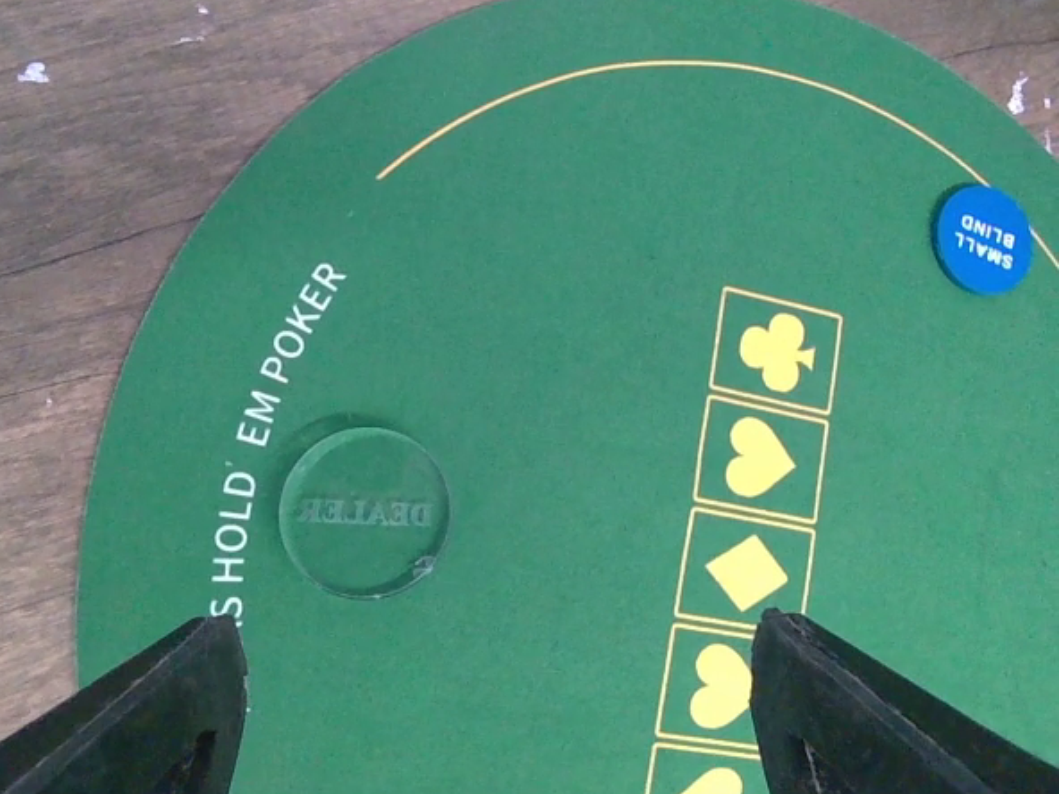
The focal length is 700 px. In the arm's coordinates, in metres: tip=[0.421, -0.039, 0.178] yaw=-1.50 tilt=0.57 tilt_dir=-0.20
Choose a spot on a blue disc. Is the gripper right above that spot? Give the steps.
Blue disc: at (981, 226)
Spot straight below the gripper: (422, 547)
Gap right in the picture ≈ 0.247 m
Gap up in the picture ≈ 0.135 m
Picture right, in the arm's axes = (cos(yaw), sin(yaw)) = (cos(-1.50), sin(-1.50)) = (0.071, -0.997)
Picture up, in the arm's axes = (-sin(yaw), cos(yaw)) = (0.997, 0.071)
Move = gap right * picture right + gap up * picture up = 0.247 * (0.071, -0.997) + 0.135 * (0.997, 0.071) = (0.152, -0.237) m
New position = tip + move = (0.421, -0.039) + (0.152, -0.237) = (0.573, -0.276) m
Length of the move = sqrt(0.152^2 + (-0.237)^2) = 0.282 m
Lined up (within 0.02 m)? 0.282 >= 0.02, so no
